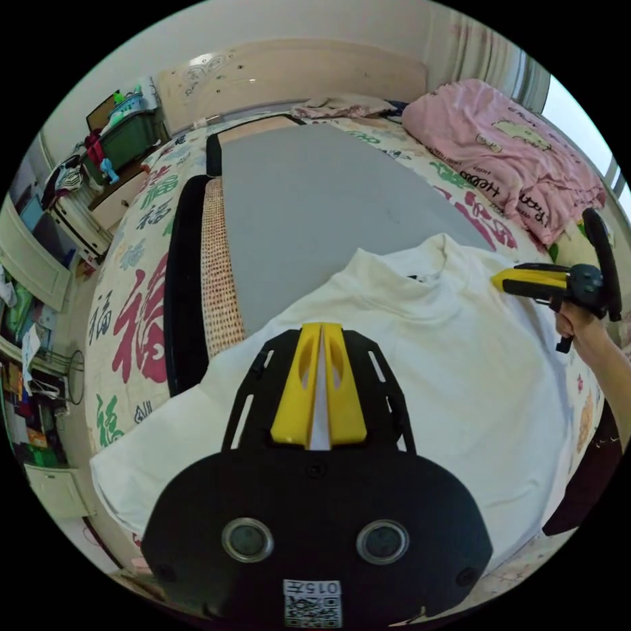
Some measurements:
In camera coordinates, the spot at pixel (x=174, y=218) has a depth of 10.7 in.
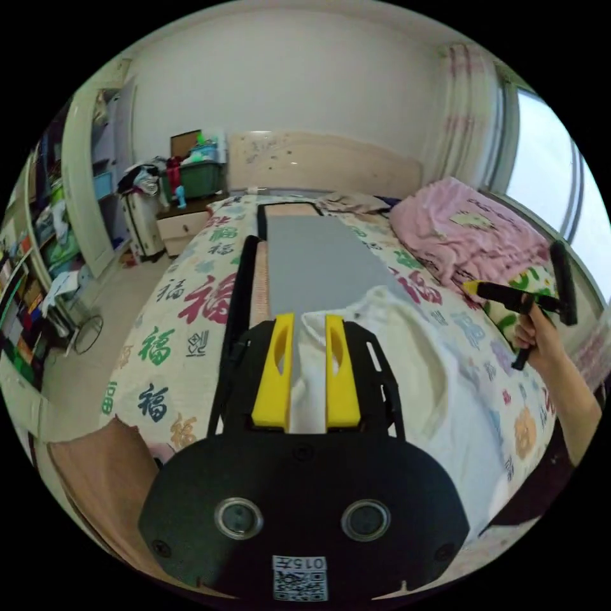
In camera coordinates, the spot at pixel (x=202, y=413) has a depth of 9.9 in.
